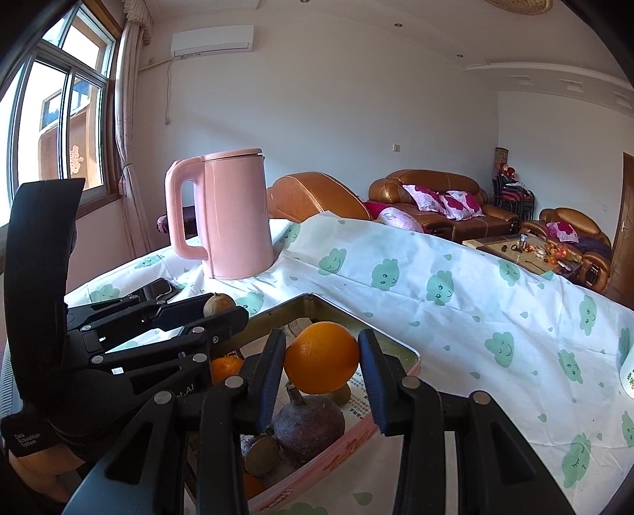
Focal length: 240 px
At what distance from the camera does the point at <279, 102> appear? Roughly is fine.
It's 1.9 meters away.
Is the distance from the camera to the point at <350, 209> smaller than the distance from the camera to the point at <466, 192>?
yep
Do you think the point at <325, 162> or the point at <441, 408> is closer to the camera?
The point at <441, 408> is closer.
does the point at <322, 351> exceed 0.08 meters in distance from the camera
yep
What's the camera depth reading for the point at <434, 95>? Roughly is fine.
Its depth is about 2.4 meters.
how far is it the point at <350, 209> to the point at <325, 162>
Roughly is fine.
They're about 1.4 meters apart.
